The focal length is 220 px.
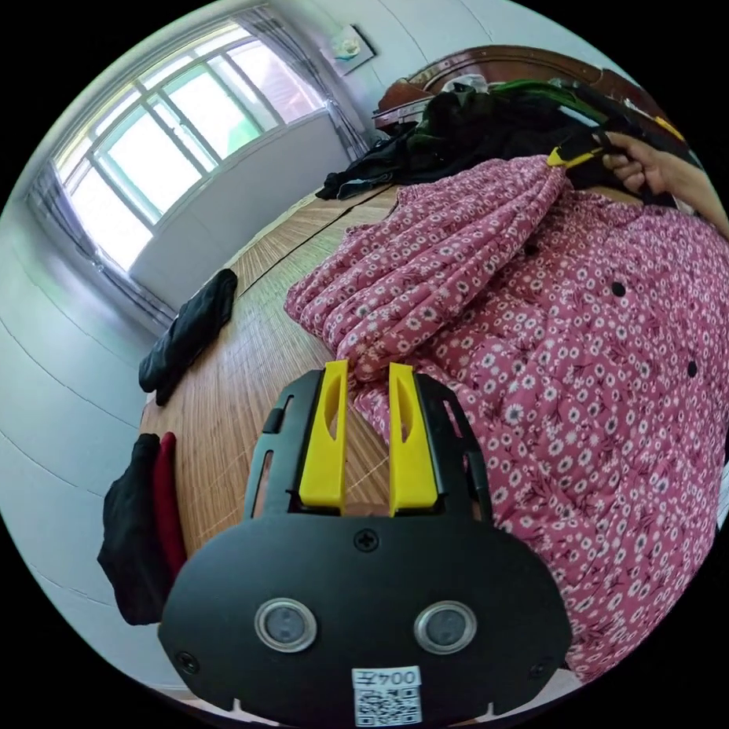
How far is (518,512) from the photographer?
0.107 m

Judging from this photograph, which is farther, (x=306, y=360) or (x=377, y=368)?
(x=306, y=360)

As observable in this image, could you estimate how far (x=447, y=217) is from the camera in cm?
23.6

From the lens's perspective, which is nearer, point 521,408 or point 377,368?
point 521,408

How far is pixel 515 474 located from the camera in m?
0.121

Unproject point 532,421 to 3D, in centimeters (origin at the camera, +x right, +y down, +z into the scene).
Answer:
(13.3, 4.4, 14.1)

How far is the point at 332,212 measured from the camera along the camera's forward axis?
71.7 cm

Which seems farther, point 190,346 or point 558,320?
point 190,346

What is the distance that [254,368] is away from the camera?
39.3cm

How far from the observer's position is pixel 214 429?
1.186 feet

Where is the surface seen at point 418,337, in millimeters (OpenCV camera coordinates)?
(50, -25, 200)

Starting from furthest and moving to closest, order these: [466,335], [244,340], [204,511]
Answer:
[244,340]
[204,511]
[466,335]

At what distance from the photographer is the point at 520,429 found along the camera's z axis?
145 millimetres

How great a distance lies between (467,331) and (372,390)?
0.364ft

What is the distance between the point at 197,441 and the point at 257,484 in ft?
1.494

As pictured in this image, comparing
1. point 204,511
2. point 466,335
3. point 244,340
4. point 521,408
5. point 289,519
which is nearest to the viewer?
point 289,519

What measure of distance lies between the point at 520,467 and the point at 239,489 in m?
0.339

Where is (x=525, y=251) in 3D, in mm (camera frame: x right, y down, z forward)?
(204, -144, 215)

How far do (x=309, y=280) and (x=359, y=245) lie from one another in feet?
0.267

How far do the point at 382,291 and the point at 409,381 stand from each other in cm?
14.3

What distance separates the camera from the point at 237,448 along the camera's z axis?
0.994ft

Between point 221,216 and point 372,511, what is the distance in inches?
94.91

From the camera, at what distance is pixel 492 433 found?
145 millimetres
